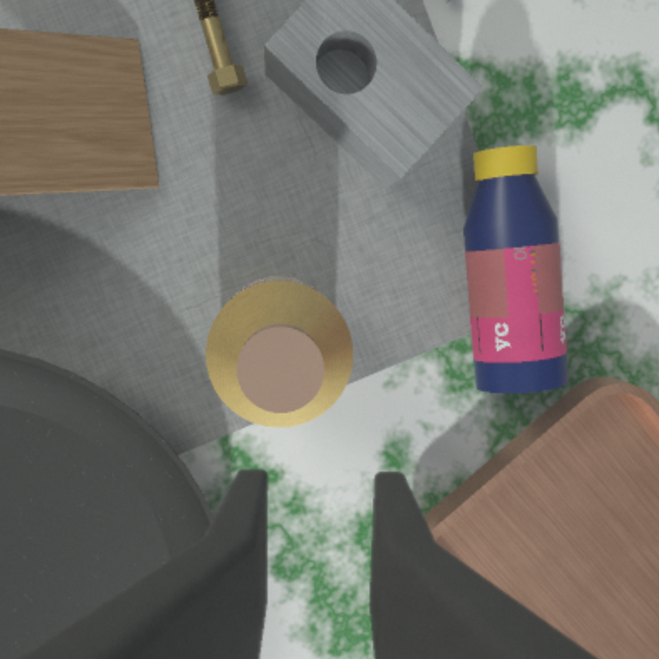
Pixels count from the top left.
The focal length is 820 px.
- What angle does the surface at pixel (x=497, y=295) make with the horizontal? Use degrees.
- Roughly 37 degrees.
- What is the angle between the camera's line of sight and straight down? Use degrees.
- Roughly 6 degrees.
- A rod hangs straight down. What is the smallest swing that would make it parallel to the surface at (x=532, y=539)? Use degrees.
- Roughly 90 degrees.
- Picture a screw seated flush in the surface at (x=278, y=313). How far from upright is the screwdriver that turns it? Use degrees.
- Roughly 60 degrees.
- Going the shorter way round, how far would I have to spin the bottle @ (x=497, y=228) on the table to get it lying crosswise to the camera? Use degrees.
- Roughly 84 degrees.
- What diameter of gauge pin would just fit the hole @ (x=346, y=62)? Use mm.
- Roughly 26 mm.
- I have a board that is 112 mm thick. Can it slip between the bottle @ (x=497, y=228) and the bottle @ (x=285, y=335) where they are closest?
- Nope.
